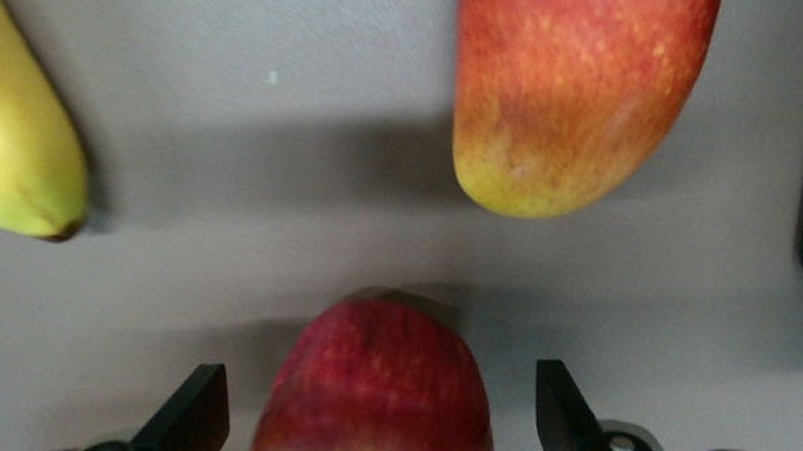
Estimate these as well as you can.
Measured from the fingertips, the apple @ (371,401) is 3.2 centimeters away.
